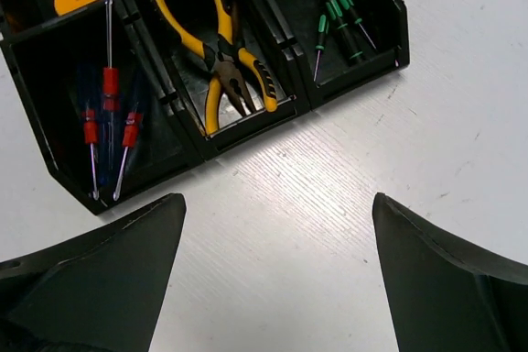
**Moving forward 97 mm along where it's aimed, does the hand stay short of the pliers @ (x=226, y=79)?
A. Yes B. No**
A.

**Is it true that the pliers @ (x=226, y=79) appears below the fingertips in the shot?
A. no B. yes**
A.

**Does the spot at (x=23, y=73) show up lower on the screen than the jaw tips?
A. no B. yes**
A.

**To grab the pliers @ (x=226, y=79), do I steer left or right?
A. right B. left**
B.

